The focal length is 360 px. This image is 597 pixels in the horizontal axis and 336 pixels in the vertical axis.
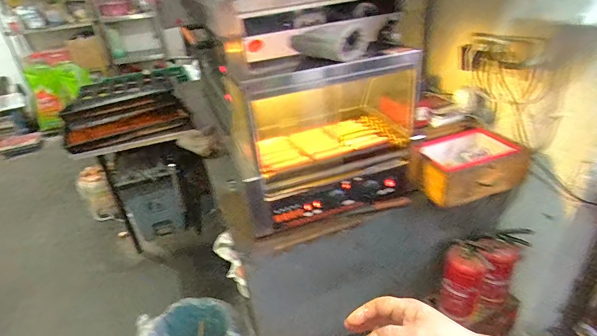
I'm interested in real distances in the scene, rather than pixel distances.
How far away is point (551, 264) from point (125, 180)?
2.060 metres

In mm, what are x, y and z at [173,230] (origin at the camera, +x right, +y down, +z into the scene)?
(-761, 379, 2193)

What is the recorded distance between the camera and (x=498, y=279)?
4.469ft

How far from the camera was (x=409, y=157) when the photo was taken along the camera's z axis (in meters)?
1.213

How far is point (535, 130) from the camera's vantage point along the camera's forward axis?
49.14 inches

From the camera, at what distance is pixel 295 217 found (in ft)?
3.612

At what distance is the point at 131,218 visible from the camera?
215.0 cm

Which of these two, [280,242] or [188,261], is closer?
[280,242]

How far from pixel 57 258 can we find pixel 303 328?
6.215 feet

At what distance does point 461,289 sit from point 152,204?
1.684 metres

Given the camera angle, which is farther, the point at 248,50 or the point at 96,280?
the point at 96,280

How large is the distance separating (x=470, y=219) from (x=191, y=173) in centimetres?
145.8

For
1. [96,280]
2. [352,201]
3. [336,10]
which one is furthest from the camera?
[96,280]

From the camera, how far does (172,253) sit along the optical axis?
87.55 inches

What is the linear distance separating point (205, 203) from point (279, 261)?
1095mm

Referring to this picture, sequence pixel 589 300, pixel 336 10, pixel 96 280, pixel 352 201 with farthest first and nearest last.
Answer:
pixel 96 280 > pixel 336 10 > pixel 589 300 > pixel 352 201

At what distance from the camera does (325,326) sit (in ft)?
4.397

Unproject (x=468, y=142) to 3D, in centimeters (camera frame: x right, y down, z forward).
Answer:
(63.1, -9.3, 133.6)

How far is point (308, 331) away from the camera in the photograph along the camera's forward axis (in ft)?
4.368

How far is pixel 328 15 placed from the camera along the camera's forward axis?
1.677 metres

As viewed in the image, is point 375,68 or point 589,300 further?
point 589,300

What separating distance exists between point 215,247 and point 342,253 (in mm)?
845

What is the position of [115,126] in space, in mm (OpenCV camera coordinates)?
(-1008, -228, 1989)
